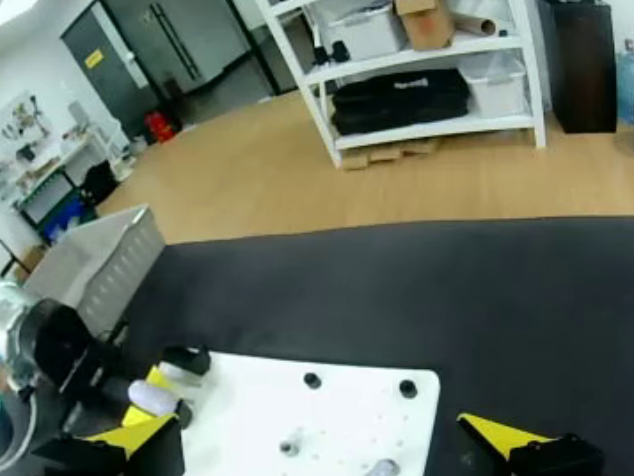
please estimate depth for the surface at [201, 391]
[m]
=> approximately 0.334 m
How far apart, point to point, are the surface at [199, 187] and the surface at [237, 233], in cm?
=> approximately 91.5 cm
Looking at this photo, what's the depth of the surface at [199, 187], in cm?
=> approximately 274.9 cm
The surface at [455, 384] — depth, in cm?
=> approximately 25.1 cm
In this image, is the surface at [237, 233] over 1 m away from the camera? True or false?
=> true
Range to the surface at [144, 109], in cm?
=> approximately 402.5 cm
